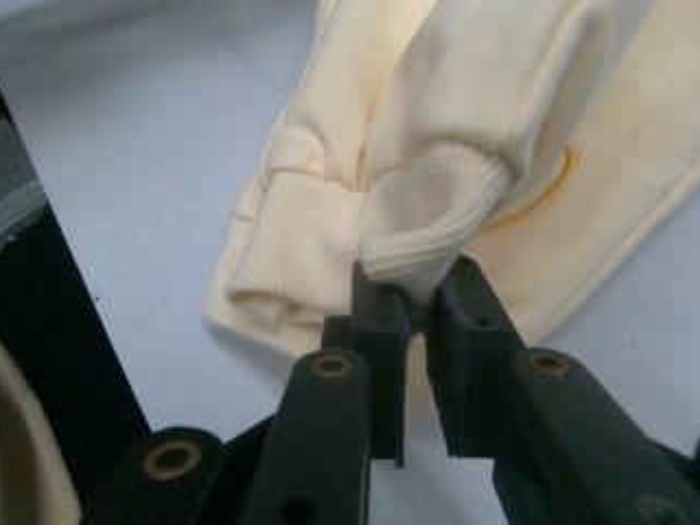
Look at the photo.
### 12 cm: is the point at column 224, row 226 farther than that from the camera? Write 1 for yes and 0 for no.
1

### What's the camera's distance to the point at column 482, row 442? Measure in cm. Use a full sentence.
The depth of the point at column 482, row 442 is 7.6 cm.

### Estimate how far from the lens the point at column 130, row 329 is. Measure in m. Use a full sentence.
The point at column 130, row 329 sits 0.175 m from the camera.

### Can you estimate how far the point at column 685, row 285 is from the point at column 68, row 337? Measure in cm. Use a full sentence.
The point at column 685, row 285 lies at a distance from the point at column 68, row 337 of about 30.2 cm.

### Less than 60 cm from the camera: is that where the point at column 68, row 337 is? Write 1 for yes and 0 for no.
1

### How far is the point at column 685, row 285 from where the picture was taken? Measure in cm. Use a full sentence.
The z-distance from the camera to the point at column 685, row 285 is 13.7 cm.

